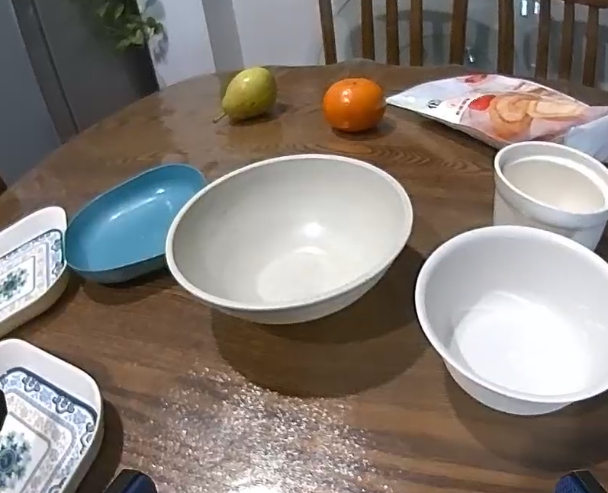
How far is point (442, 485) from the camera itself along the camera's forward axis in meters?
0.19

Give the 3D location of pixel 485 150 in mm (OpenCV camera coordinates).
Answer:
(164, -94, 410)

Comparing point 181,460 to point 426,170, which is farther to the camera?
point 426,170

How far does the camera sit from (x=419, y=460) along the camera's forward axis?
0.655 feet

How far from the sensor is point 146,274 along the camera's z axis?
0.34 metres

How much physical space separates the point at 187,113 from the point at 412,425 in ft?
1.61

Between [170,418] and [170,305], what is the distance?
89 millimetres

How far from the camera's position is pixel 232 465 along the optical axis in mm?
212

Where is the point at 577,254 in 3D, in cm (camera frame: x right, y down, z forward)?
(14.8, -0.1, 22.7)

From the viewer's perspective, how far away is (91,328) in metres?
0.30

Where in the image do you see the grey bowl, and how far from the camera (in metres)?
(292, 235), 0.318 metres

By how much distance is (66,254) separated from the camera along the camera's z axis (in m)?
0.34

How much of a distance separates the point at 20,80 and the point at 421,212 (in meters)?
1.15

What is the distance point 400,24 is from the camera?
1.15 meters

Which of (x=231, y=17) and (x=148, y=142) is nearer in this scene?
(x=148, y=142)

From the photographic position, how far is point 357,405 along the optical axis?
0.751ft

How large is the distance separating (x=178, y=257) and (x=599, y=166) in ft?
0.89

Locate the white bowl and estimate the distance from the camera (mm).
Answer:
(529, 319), 247 mm

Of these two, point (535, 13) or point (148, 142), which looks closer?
point (148, 142)
